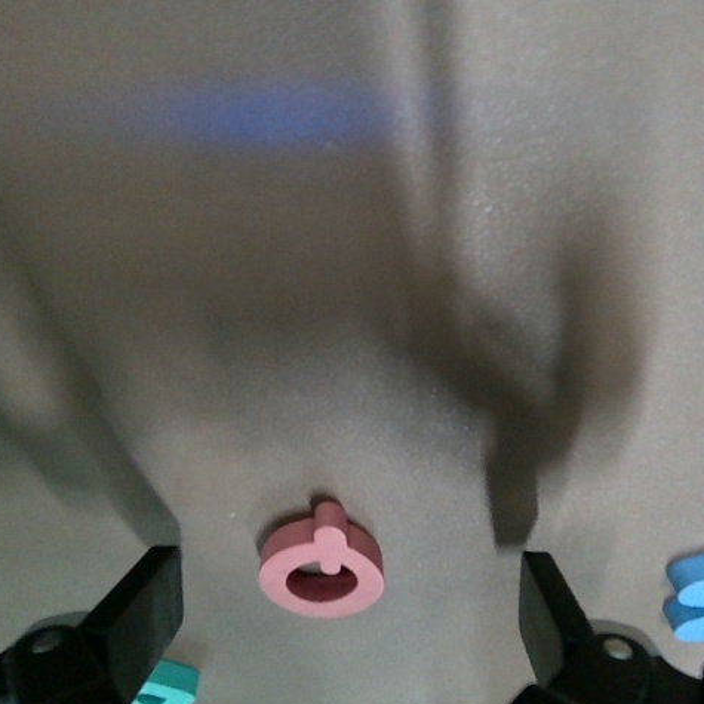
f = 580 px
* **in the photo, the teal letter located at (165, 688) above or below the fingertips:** below
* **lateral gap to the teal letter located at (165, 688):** left 6 centimetres
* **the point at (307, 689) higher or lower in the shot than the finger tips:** lower
